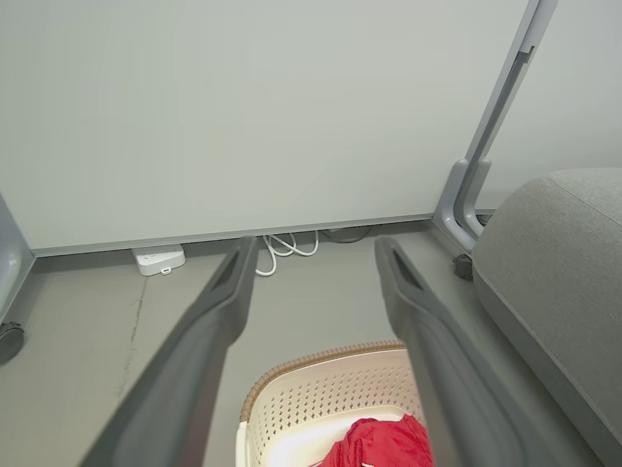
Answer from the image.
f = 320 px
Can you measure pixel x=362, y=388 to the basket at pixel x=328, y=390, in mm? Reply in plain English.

About 57 mm apart.

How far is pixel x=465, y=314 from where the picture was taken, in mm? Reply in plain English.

Close to 684 mm.

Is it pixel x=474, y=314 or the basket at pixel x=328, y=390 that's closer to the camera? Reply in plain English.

The basket at pixel x=328, y=390 sits closer.

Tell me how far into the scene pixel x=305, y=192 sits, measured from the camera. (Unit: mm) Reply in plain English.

Around 690 mm.

